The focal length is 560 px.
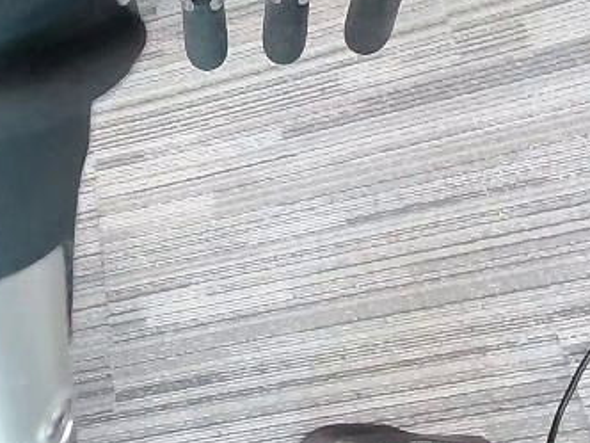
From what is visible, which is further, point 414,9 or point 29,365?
point 414,9

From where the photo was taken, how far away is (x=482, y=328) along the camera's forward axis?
1.950 feet

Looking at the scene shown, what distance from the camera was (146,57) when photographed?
64.3cm

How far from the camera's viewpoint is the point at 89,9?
0.05m

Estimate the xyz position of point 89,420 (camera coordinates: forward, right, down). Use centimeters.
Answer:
(56.1, -21.3, 21.1)

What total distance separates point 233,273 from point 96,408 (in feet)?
0.67

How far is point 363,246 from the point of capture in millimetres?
605

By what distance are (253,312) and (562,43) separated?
0.43 m

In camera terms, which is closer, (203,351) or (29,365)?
(29,365)

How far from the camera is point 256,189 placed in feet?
2.01

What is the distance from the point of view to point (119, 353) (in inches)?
22.62

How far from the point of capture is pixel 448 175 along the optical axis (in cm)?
62.3

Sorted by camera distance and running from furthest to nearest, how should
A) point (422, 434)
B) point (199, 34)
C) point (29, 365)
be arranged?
point (422, 434), point (199, 34), point (29, 365)

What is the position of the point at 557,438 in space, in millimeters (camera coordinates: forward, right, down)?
(585, 235, 201)

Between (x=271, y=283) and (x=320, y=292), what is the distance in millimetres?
51

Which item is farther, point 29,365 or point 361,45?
point 361,45

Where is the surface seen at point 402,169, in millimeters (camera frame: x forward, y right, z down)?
(625, 109, -54)

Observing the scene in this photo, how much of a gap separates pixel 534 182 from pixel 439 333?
0.18 metres

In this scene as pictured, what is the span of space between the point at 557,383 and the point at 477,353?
74mm

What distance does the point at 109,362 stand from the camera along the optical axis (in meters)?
0.57

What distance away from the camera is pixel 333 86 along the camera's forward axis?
0.64 m

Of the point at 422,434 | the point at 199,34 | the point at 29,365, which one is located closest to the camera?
the point at 29,365

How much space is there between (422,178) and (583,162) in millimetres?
150
